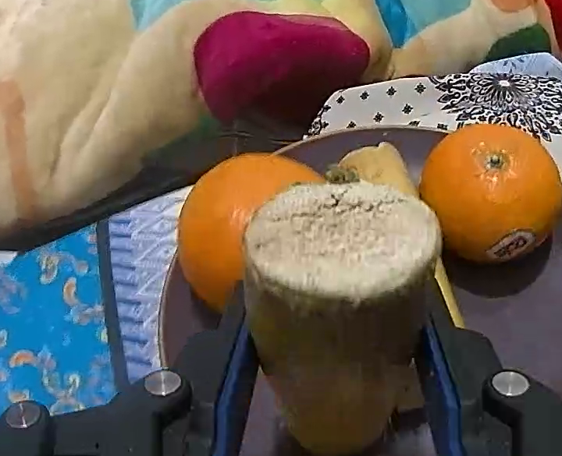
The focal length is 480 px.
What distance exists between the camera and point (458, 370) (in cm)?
8.1

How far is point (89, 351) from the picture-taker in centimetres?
20.2

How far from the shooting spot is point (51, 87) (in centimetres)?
37.7

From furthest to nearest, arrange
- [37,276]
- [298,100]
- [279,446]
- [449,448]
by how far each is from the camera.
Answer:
[298,100]
[37,276]
[279,446]
[449,448]

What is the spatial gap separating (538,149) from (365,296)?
0.495ft

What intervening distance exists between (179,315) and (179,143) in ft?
0.74

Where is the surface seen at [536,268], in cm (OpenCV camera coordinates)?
(11.2, 2.1, 19.1)

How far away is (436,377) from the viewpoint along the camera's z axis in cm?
8.4

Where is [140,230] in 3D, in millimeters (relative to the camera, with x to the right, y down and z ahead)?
(-72, 2, 240)

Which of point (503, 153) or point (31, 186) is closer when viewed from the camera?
point (503, 153)

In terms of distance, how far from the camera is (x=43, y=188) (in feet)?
1.20

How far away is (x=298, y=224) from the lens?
80 millimetres

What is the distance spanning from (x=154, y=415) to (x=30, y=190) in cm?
35.5

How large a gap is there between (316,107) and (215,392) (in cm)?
34.8

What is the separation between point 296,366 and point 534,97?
25.1cm

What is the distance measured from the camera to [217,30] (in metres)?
0.35

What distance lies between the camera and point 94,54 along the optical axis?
0.39 metres

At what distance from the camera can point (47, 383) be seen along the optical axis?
0.625 feet

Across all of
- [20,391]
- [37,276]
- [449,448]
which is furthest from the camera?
[37,276]

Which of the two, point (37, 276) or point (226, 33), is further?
point (226, 33)

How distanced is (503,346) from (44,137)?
369 mm

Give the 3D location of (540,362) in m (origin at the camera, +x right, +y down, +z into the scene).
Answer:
(0.101, 0.057, 0.167)

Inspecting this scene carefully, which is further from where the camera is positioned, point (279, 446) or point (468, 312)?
point (468, 312)
